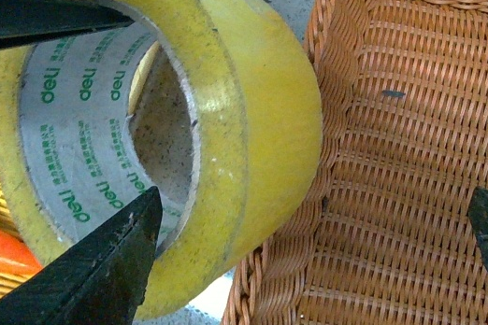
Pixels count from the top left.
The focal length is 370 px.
- TCP approach distance the brown basket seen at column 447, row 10: 8.4 in
- move to the tape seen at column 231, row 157 in tool frame: left by 0.8 in / up by 0.6 in / back by 0.1 in
- TCP lateral offset to the brown basket: right by 4.8 in
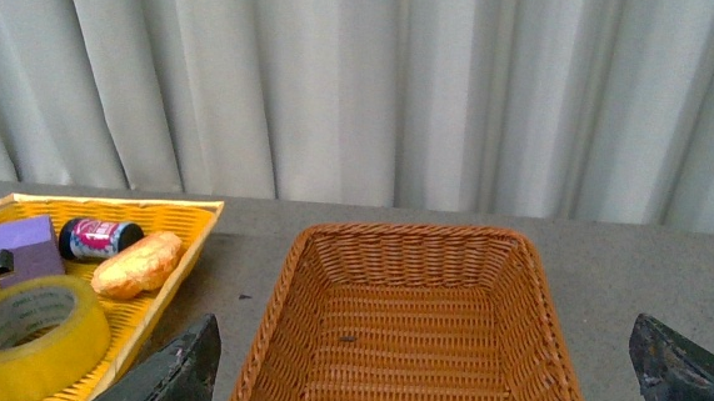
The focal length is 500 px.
- TCP approach distance the brown basket seen at column 408, row 380: 8.7 in
- move to the tape in tool frame: left by 11.7 in / down by 9.6 in / forward by 8.1 in
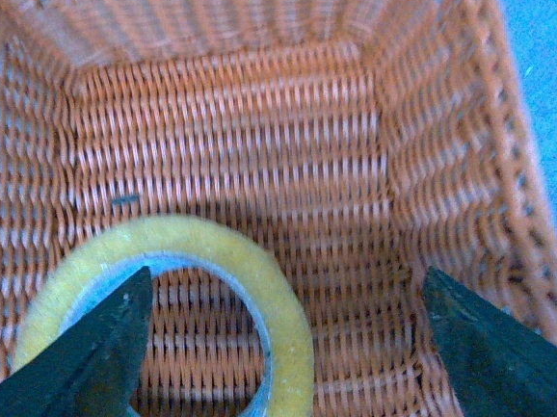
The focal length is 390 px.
- TCP approach distance the brown basket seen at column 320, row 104: 5.1 in
